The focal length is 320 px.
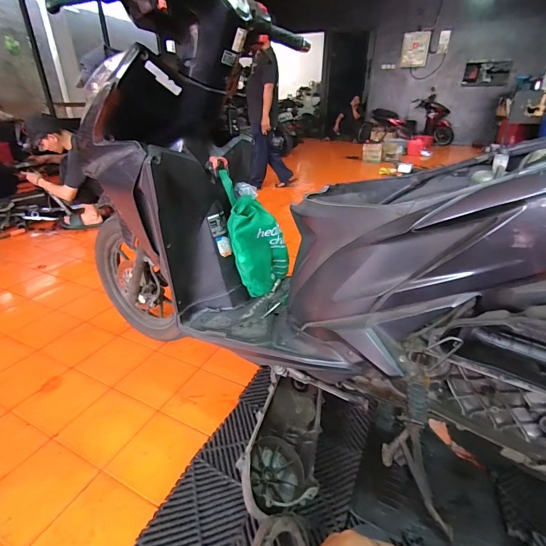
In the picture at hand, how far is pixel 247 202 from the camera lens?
90.4 centimetres

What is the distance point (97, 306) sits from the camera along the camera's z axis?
1.47 metres

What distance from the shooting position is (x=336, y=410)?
0.97 metres

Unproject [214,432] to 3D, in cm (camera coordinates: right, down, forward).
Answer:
(-16.5, 44.7, 90.2)

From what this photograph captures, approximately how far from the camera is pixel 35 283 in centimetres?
217.6

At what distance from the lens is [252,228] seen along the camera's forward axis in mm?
911

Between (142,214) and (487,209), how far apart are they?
2.286 feet

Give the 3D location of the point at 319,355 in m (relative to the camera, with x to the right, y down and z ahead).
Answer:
(0.101, 0.178, 0.699)

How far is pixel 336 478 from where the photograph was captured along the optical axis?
2.665 ft

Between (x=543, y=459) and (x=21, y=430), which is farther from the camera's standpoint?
(x=21, y=430)

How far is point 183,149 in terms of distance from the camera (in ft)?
2.68

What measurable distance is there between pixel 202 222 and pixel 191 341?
1.852 ft

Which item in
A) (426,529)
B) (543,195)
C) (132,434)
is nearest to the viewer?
(543,195)

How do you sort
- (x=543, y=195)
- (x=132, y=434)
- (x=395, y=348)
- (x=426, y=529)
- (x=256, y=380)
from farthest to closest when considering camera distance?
(x=256, y=380), (x=132, y=434), (x=426, y=529), (x=395, y=348), (x=543, y=195)

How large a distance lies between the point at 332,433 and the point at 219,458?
0.32 m

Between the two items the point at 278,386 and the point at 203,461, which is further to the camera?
the point at 278,386

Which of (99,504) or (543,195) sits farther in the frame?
(99,504)

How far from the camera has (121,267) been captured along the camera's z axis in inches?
46.65

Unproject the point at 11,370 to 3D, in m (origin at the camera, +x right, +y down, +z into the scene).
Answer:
(-0.913, 0.341, 1.127)

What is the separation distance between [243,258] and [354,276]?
0.38 m

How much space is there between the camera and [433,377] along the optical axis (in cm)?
73.9

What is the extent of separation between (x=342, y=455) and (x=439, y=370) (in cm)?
35.5

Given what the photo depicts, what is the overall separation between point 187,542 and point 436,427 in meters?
0.72
